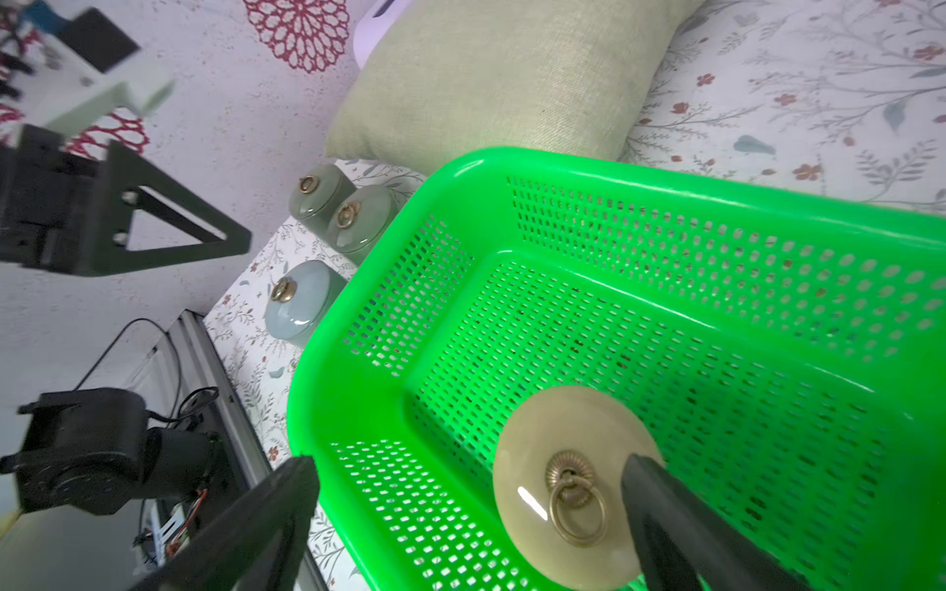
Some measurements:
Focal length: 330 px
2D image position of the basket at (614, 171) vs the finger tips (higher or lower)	higher
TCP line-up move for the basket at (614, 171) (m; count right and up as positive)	0.094, 0.056
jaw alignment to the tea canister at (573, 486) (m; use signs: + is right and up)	0.046, -0.052
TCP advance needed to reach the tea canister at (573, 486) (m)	0.034
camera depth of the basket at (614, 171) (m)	0.218
